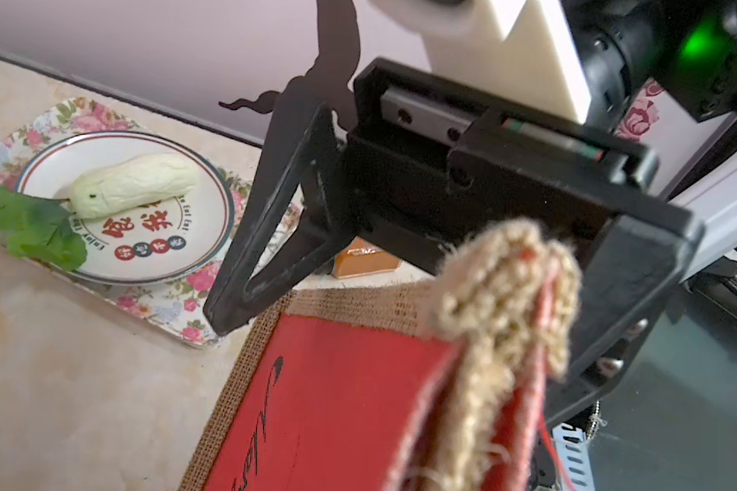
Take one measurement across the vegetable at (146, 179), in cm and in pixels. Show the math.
Real size ~ 12.2 cm
Edges: (71, 201), (195, 165)
Size in pixels = sqrt((195 - 71)**2 + (201 - 165)**2) = 129 px
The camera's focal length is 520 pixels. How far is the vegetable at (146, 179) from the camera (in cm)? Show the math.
Depth = focal length * real size / size in pixels = 520 * 12.2 / 129 = 49.2 cm
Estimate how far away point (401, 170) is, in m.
0.199
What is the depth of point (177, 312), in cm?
48.8
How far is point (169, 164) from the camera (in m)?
0.528
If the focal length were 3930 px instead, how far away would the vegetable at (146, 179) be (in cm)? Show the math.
Depth = focal length * real size / size in pixels = 3930 * 12.2 / 129 = 371.7 cm
